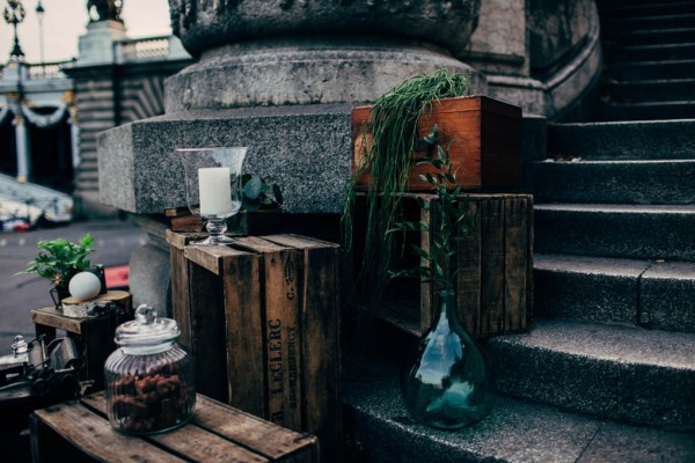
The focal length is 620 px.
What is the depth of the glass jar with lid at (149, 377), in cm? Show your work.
Edge pixels: (145, 304), (145, 435)
Physical span ~ 36.9 cm
Span in the image = 435 - 304 = 131 px
Depth = focal length * physical span / span in the image = 620 * 36.9 / 131 = 174.6 cm
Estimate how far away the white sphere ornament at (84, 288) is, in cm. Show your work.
Edge pixels: (68, 286), (100, 286)
Physical span ~ 14.3 cm
Span in the image = 100 - 68 = 32 px
Depth = focal length * physical span / span in the image = 620 * 14.3 / 32 = 277.1 cm
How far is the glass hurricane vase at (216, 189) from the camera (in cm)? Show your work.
Edge pixels: (211, 147), (211, 244)
Physical span ~ 36.4 cm
Span in the image = 244 - 147 = 97 px
Depth = focal length * physical span / span in the image = 620 * 36.4 / 97 = 232.7 cm
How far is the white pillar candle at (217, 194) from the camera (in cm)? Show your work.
Edge pixels: (214, 167), (214, 215)
Physical span ~ 17.6 cm
Span in the image = 215 - 167 = 48 px
Depth = focal length * physical span / span in the image = 620 * 17.6 / 48 = 227.3 cm
